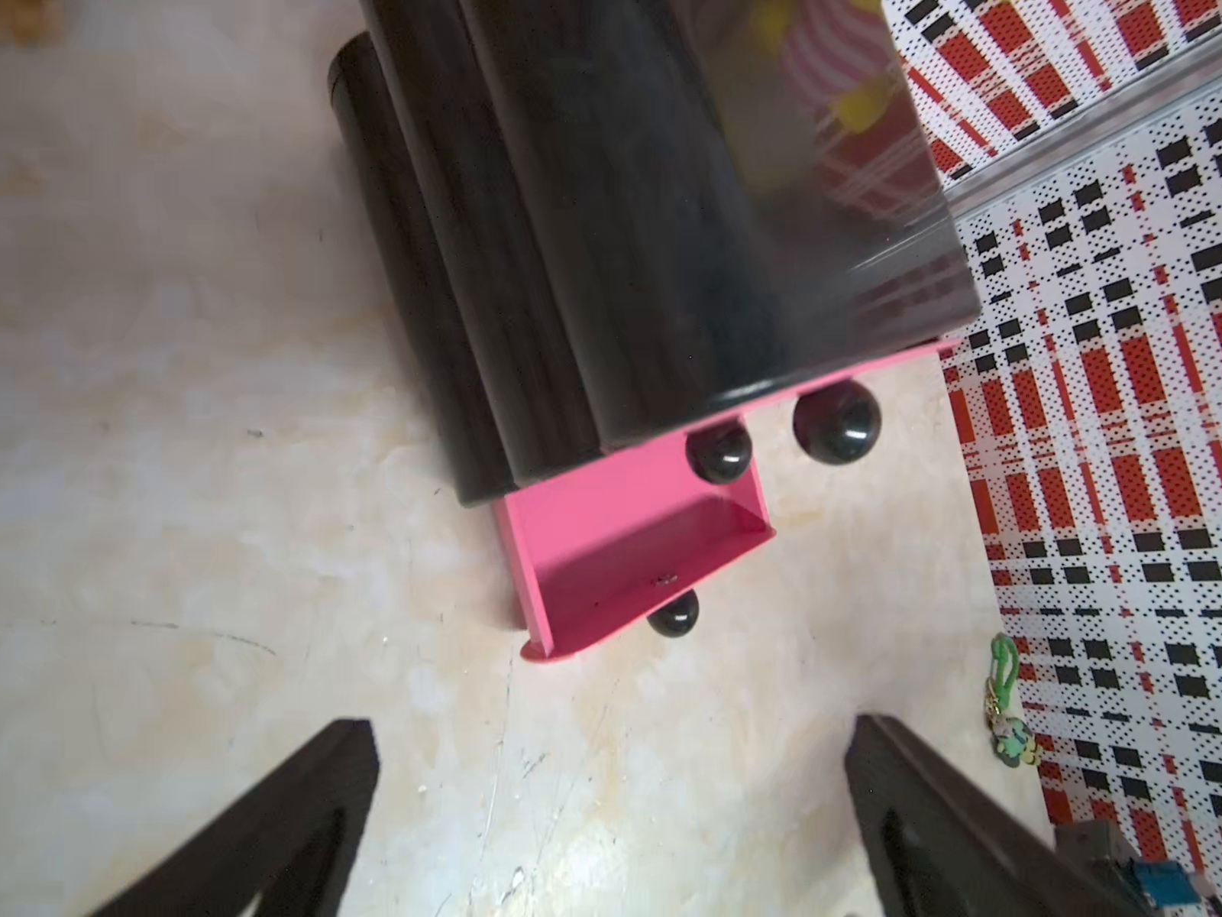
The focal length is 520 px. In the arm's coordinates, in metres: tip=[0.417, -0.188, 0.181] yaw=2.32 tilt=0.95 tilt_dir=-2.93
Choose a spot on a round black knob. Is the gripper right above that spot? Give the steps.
Round black knob: pixel (838, 415)
Where the gripper would land: (390, 677)
Offset right in the image ≈ 0.104 m
Offset up in the image ≈ 0.085 m
Image right, in the arm's axes = (cos(yaw), sin(yaw)) = (cos(2.32), sin(2.32)) = (-0.681, 0.732)
Image up, in the arm's axes = (-sin(yaw), cos(yaw)) = (-0.732, -0.681)
Move = offset right · image right + offset up · image up = 0.104 · (-0.681, 0.732) + 0.085 · (-0.732, -0.681) = (-0.133, 0.018) m
New position = tip + move = (0.417, -0.188) + (-0.133, 0.018) = (0.284, -0.170) m
Length of the move = √((-0.133)² + 0.018²) = 0.134 m
Lined up (within 0.02 m)? 0.134 ≥ 0.02, so no
